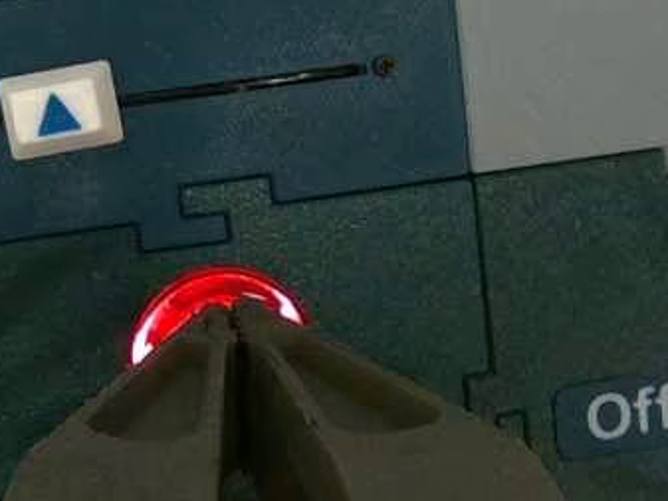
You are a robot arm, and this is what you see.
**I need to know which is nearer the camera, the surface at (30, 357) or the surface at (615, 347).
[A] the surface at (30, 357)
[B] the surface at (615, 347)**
A

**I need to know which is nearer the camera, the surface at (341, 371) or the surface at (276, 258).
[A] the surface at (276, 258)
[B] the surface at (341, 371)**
B

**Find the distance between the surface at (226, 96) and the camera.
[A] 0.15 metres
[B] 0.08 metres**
A

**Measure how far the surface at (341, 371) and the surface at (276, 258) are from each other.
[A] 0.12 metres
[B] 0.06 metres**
B

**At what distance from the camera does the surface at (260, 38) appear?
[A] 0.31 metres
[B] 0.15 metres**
B

